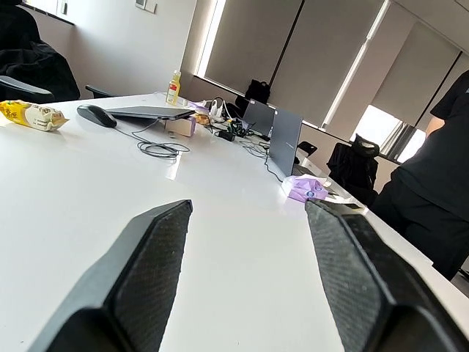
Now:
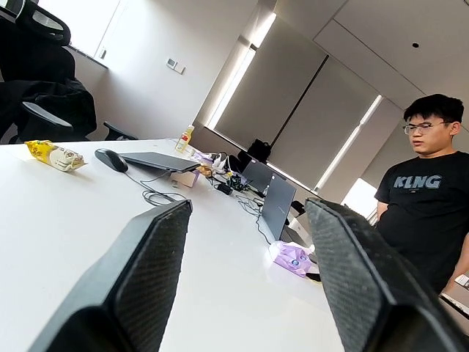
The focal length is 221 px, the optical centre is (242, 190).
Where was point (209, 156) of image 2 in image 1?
[203, 104]
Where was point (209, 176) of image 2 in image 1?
[207, 125]
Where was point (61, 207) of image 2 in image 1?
[50, 165]
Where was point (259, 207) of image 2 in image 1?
[266, 150]
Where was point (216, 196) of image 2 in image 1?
[218, 143]
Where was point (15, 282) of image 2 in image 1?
[10, 239]
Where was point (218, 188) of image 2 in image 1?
[219, 135]
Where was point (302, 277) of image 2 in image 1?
hidden
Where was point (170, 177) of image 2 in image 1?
[166, 129]
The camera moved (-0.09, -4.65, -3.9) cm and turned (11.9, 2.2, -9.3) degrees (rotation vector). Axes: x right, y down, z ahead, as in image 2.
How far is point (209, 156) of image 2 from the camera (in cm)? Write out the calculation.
Match in image 1: (203, 104)
Lens distortion: small
Corrected for the turn = (203, 104) rotated by (-11.9, -2.2, 9.3) degrees = (207, 148)
Shift in y = 148 - 156 = -8 px, too small to triangulate
Depth by eye: about 149.8 cm
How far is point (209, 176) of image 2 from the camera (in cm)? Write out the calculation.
Match in image 1: (207, 125)
Lens distortion: small
Corrected for the turn = (207, 125) rotated by (-11.9, -2.2, 9.3) degrees = (207, 167)
Shift in y = 167 - 176 = -9 px, too small to triangulate
Depth by eye: about 126.8 cm
